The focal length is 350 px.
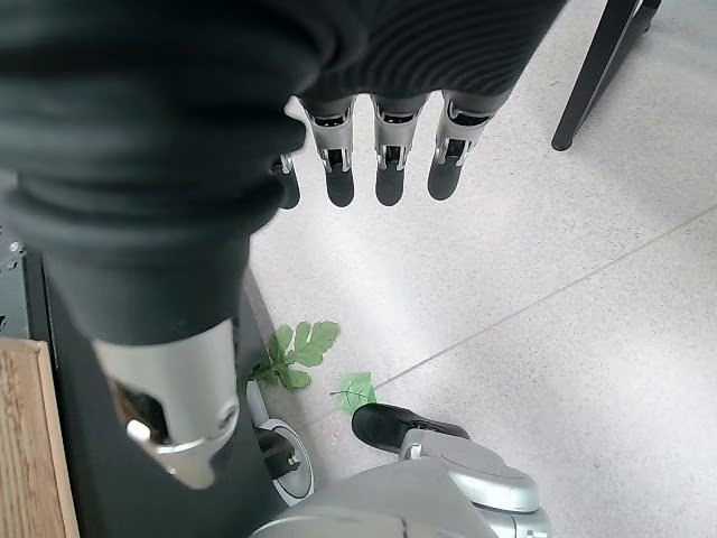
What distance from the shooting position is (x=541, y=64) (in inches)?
26.88

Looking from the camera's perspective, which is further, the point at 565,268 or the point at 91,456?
the point at 565,268

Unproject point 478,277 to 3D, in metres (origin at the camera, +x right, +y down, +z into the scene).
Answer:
(0.243, -0.015, 0.624)

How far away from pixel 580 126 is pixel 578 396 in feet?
1.521

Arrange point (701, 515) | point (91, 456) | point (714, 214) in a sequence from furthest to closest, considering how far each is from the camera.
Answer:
point (714, 214), point (701, 515), point (91, 456)

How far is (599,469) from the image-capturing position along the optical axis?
0.518m

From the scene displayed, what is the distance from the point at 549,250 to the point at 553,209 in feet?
0.249

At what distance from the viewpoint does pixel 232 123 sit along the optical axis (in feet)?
0.160

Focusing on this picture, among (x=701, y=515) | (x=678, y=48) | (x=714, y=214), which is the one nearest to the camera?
(x=701, y=515)

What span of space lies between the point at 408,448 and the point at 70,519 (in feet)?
0.892

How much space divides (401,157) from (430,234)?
0.512 m

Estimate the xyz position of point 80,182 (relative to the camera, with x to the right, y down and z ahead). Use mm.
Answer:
(-33, -13, 45)

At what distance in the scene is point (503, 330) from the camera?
1.948ft

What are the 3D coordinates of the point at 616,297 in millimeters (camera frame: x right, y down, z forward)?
(437, 18, 562)

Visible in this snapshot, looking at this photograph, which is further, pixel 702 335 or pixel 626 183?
pixel 626 183

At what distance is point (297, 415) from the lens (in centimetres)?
64.9

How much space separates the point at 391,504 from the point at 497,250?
557mm

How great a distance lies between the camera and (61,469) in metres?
0.268

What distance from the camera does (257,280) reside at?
740mm

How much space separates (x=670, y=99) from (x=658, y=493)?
64.1 cm

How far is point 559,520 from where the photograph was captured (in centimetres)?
51.6

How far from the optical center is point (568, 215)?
23.94 inches

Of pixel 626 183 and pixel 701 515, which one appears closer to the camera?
pixel 701 515
